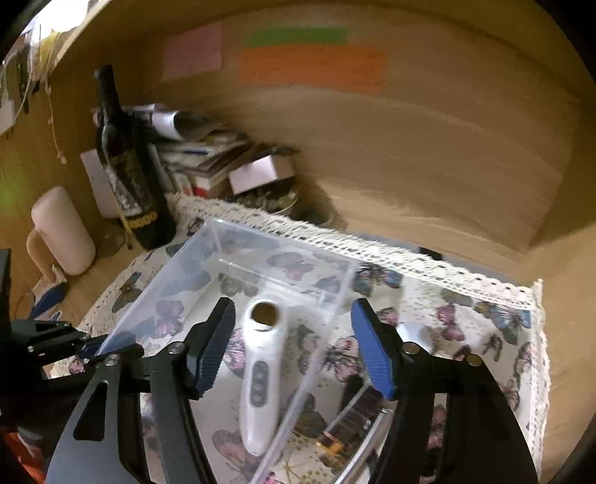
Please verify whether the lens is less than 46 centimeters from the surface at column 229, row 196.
Yes
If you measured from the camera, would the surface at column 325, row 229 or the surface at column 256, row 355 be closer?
The surface at column 256, row 355
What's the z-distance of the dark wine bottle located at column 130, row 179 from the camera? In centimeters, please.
24.0 centimeters
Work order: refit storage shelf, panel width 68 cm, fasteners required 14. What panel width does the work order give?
68 cm
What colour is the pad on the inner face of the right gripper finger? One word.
Blue
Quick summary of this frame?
Black gripper jaws reach toward a clear plastic box holding a white handheld device, on a lace-edged patterned cloth, with a bottle, a mug and stacked papers behind.
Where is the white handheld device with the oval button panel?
It's in the clear plastic box on the butterfly-print cloth.
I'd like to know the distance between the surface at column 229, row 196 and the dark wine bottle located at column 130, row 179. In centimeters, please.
14.7 centimeters
